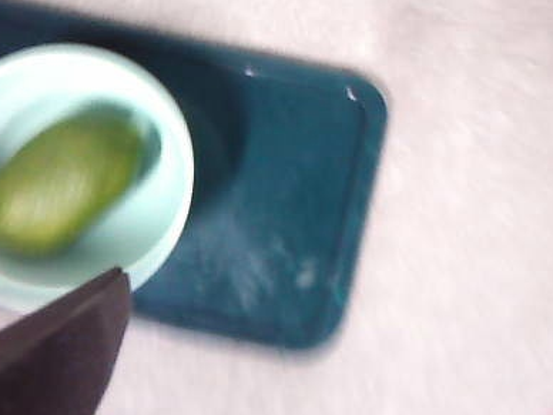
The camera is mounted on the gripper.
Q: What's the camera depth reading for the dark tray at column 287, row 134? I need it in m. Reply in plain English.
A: I'd estimate 0.361 m.
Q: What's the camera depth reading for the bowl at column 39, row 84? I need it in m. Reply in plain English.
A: I'd estimate 0.308 m.
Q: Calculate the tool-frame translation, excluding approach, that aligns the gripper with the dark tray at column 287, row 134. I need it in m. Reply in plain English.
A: It's 0.038 m to the left and 0.060 m down.
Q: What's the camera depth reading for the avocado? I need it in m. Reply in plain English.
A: I'd estimate 0.301 m.
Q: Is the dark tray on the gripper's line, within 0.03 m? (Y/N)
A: N.
